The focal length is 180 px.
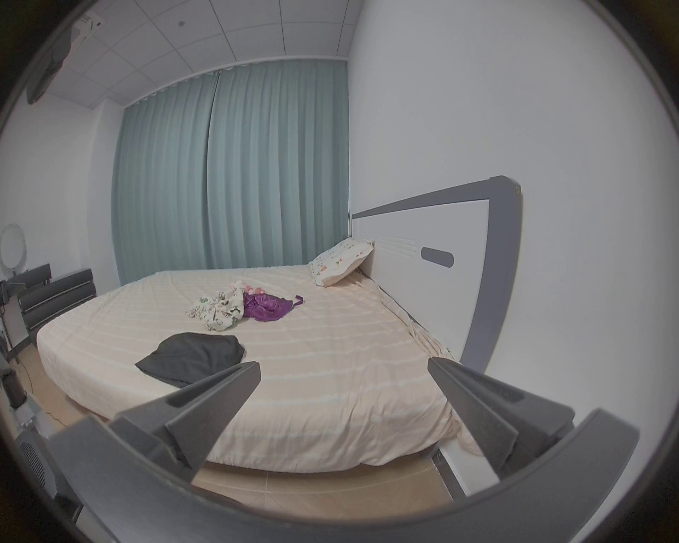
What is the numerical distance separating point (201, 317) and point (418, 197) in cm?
94.0

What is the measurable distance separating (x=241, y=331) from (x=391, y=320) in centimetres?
56.7

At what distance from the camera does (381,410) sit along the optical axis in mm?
319

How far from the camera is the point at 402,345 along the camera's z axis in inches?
20.73

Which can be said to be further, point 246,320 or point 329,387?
point 246,320

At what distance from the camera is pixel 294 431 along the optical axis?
29.7 cm

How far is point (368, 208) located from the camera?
121.3 centimetres

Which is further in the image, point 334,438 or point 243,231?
point 243,231

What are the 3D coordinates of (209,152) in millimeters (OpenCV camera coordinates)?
(-1441, -1334, 1553)

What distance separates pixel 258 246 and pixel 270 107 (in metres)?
1.603

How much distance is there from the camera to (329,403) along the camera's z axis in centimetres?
34.1

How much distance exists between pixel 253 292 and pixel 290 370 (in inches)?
19.39

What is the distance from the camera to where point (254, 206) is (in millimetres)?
1785

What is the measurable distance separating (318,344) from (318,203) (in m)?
1.680

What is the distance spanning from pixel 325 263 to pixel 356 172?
3.029ft

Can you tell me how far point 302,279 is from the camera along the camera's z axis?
1.223m

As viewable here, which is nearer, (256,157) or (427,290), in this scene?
(427,290)

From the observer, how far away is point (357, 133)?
4.639ft

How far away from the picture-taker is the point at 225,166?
1630 millimetres

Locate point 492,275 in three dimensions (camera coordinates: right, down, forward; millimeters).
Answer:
(305, 8, 298)

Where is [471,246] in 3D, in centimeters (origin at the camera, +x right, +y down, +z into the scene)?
(29.7, -5.6, 35.3)

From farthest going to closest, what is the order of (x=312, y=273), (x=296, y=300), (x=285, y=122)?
(x=285, y=122), (x=312, y=273), (x=296, y=300)

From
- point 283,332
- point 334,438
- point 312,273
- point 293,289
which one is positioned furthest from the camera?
point 312,273
